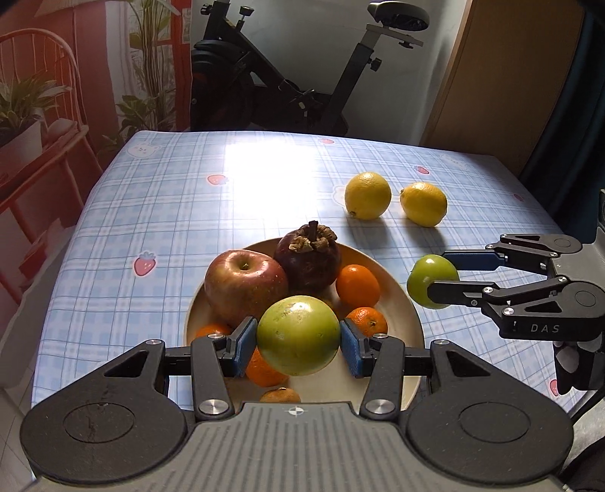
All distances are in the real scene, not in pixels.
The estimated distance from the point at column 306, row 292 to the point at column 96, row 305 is 19.8 cm.
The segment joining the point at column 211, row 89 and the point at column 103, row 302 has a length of 106.3 cm.
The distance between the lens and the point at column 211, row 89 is 98.2 cm.
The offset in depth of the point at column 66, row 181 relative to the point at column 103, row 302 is 32.1 cm.
